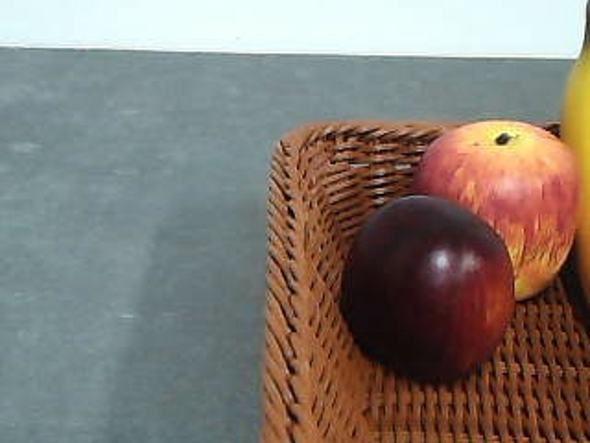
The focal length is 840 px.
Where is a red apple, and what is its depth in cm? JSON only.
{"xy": [507, 172], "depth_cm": 33.1}
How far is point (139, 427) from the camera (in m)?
0.309
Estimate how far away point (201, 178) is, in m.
0.491
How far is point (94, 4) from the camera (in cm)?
67.5
